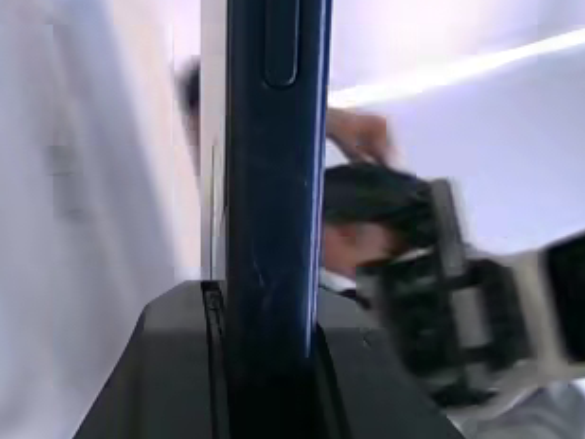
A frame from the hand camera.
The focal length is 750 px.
point (209, 383) range from camera (millimeters): 71
phone pixel: (260, 159)
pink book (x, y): can't see any pink book
point (445, 424) depth from viewpoint (millimeters): 70
